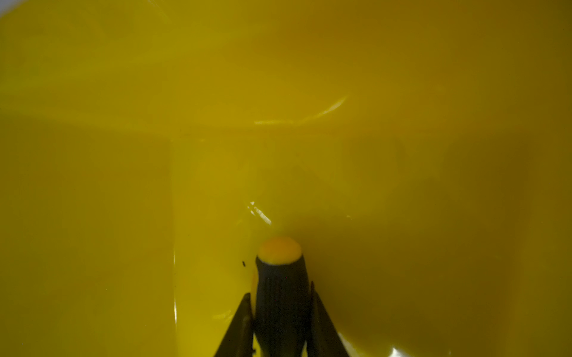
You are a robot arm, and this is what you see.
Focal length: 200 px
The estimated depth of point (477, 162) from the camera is 6.5 centimetres.
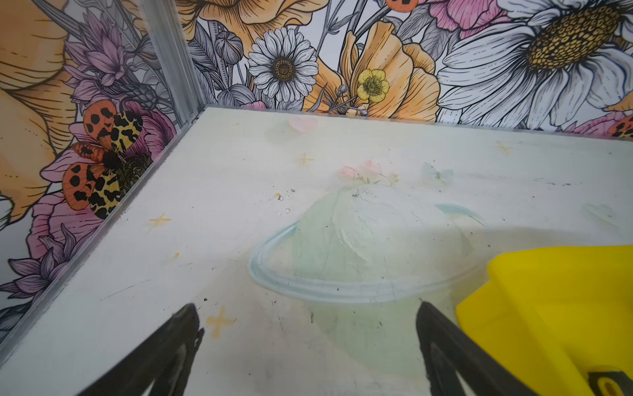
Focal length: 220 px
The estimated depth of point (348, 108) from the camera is 45.3 centimetres.
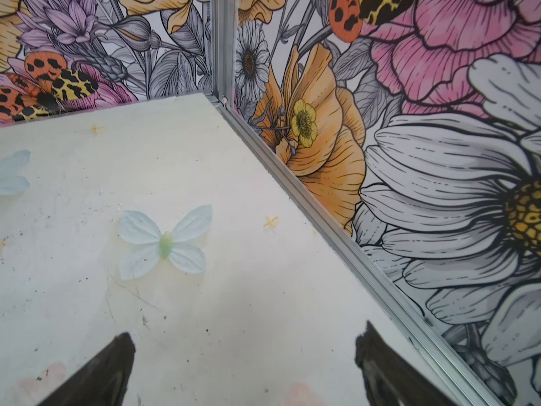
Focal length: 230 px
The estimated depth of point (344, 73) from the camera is 27.9 centimetres.
